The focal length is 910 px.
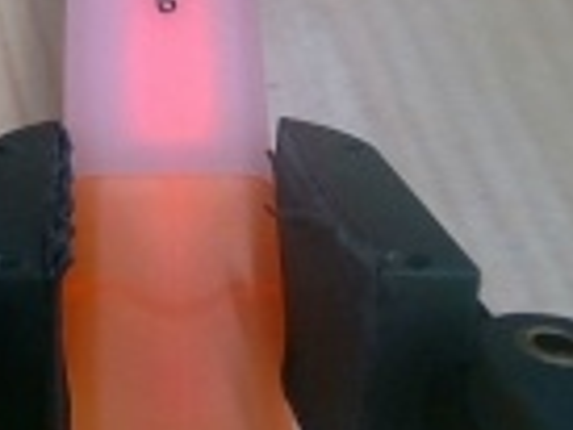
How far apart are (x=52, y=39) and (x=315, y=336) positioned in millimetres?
75

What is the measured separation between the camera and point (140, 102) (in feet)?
0.30

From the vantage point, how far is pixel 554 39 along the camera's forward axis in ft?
0.48

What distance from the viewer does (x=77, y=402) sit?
7.5cm

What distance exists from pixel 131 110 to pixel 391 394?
38 millimetres

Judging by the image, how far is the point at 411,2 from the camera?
5.69 inches

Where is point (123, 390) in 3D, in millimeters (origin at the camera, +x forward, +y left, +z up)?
(76, 14, -15)

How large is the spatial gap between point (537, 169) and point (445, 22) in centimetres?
2.6

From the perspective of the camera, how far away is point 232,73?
0.312 ft

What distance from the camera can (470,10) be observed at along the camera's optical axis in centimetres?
14.6

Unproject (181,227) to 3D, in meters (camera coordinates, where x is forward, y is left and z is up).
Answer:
(0.085, 0.010, -0.001)

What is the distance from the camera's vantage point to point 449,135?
0.14 metres

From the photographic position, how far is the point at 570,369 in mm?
71

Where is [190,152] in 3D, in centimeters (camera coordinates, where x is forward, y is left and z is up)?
(8.9, 1.0, 0.6)

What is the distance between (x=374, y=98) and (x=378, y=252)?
69mm

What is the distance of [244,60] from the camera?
0.319 ft

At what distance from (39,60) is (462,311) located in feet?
0.27
